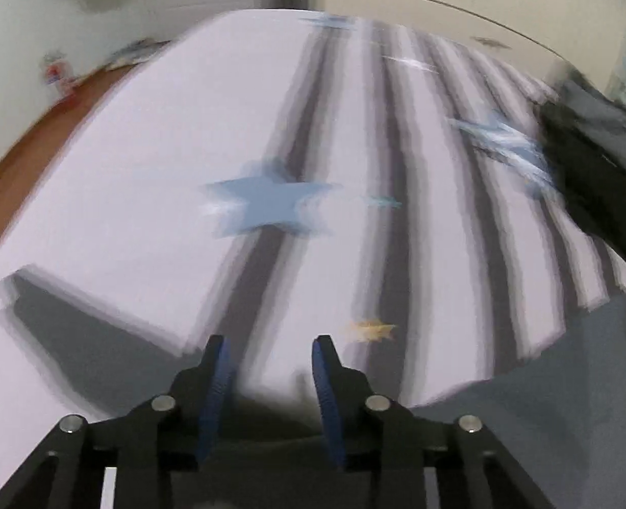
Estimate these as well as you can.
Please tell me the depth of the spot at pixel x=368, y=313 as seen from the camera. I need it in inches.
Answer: 8.1 inches or so.
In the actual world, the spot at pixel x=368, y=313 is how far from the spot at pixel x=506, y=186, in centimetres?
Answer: About 23.3 centimetres apart.
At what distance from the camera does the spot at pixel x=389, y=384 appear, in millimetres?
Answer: That's 179 millimetres.
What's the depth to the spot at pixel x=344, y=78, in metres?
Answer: Around 0.388 metres.
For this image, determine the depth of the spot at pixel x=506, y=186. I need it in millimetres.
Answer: Close to 296 millimetres.
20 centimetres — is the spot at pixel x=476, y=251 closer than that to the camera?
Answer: no
